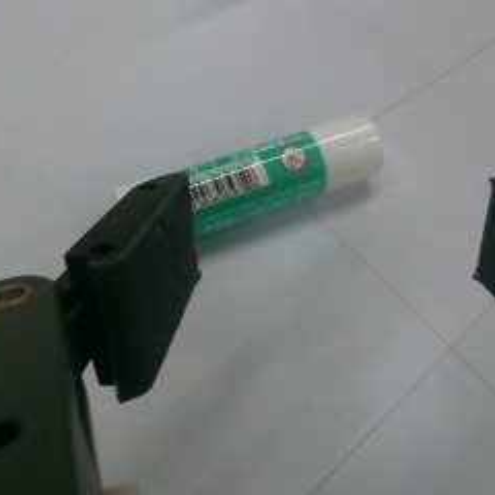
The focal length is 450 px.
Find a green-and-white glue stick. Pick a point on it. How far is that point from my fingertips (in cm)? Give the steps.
Where the fingertips would meet: at (329, 228), depth ≈ 10.8 cm
Green-and-white glue stick: at (277, 174), depth ≈ 15.6 cm
Forward = object depth - fingertip depth = 15.6 - 10.8 = 4.8 cm
Right of the fingertips ≈ -1.6 cm
Down from the fingertips ≈ -2.1 cm
Distance = √(forward² + right² + down²) = √(4.8² + (-1.6)² + (-2.1)²) = 5.5 cm
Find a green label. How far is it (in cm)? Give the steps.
Pixel: (250, 182)
Opposite edges: (244, 151), (265, 214)
Apparent size = √((265 - 244)² + (214 - 151)²) = 66 px
True size ≈ 2.3 cm
Depth = focal length · true size / apparent size = 450 · 2.3 / 66 = 15.7 cm
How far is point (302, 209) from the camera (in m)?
0.18
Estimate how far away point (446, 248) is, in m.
0.17
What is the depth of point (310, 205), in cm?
17.8
